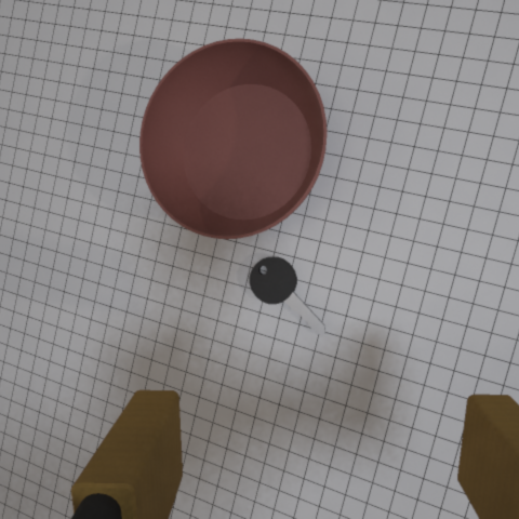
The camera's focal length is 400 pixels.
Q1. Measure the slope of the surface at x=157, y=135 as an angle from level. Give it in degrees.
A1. 71

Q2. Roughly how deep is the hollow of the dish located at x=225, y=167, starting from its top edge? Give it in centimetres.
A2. 2.0

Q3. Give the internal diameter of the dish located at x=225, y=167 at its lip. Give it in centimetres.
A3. 7.6

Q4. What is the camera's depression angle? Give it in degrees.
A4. 73

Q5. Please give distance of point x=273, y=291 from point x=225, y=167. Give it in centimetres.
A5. 6.0

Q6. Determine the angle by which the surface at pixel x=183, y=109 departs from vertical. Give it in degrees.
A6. 28

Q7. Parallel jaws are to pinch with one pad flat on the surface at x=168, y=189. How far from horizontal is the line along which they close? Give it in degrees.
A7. 21

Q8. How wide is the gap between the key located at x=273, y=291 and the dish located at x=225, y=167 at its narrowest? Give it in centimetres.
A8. 1.5

